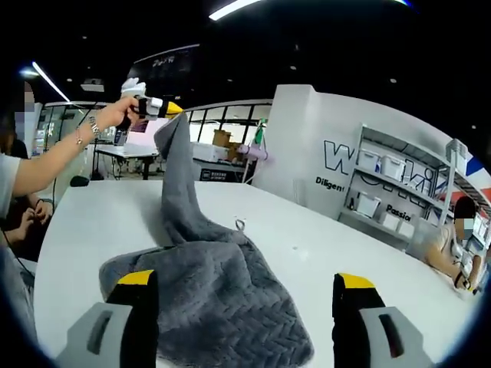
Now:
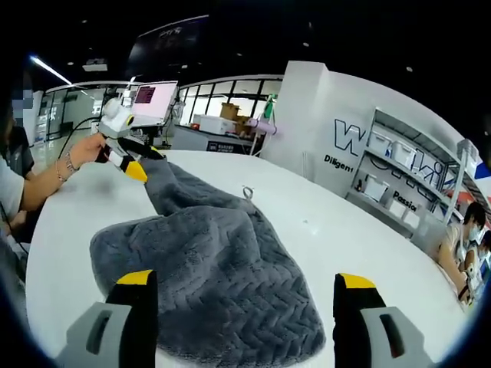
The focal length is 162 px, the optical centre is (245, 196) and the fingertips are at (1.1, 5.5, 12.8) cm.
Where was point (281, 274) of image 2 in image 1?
[271, 297]
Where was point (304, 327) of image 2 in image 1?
[292, 342]
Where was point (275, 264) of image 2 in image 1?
[264, 289]
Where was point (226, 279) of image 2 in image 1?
[221, 303]
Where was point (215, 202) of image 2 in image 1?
[211, 235]
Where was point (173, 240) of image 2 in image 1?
[174, 270]
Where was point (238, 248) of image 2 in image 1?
[231, 276]
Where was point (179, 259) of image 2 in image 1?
[179, 286]
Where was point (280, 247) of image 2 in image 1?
[269, 273]
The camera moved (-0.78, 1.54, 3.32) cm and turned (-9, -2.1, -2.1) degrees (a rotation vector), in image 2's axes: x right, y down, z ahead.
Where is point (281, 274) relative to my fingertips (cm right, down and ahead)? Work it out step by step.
Same point in image 1: (271, 297)
Lens distortion: too large to triangulate
Estimated depth ≈ 20.4 cm
Right of the camera ≈ 5.1 cm
Down from the camera ≈ 10.8 cm
From the fingertips = (right, down, depth) − fingertips = (5.1, 10.8, 20.4) − (1.1, 5.5, 12.8) = (4.0, 5.3, 7.6) cm
Between the fingers? no
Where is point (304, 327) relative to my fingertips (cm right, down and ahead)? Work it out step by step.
Same point in image 1: (292, 342)
Lens distortion: too large to triangulate
Estimated depth ≈ 13.4 cm
Right of the camera ≈ 6.9 cm
Down from the camera ≈ 15.4 cm
From the fingertips = (right, down, depth) − fingertips = (6.9, 15.4, 13.4) − (1.1, 5.5, 12.8) = (5.8, 9.9, 0.6) cm
Between the fingers? no
